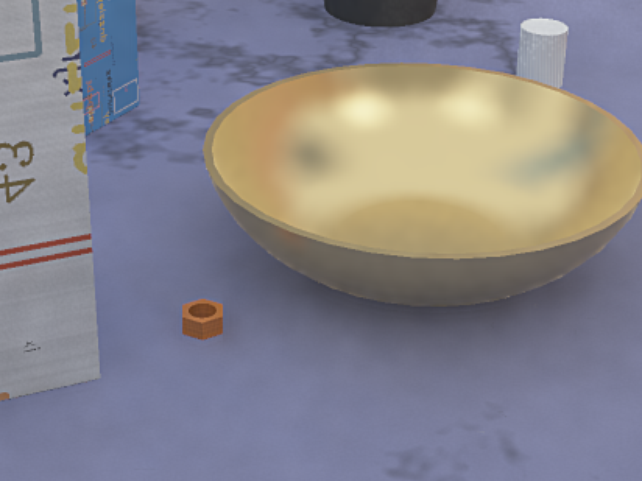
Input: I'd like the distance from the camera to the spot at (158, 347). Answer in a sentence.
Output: The spot at (158, 347) has a depth from the camera of 46.7 cm.
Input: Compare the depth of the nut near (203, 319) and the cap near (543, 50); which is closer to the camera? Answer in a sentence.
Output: Comparing how far the nut near (203, 319) and the cap near (543, 50) are from the camera, the nearer is the nut.
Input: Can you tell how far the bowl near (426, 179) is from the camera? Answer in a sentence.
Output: The bowl near (426, 179) has a depth from the camera of 56.0 cm.
